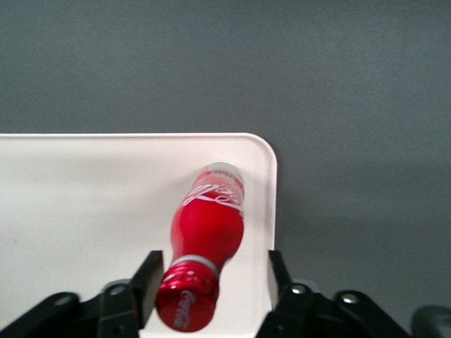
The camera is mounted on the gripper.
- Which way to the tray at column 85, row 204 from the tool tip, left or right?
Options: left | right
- left
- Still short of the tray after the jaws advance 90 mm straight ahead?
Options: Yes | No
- Yes
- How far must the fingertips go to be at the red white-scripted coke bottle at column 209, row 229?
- 21 mm
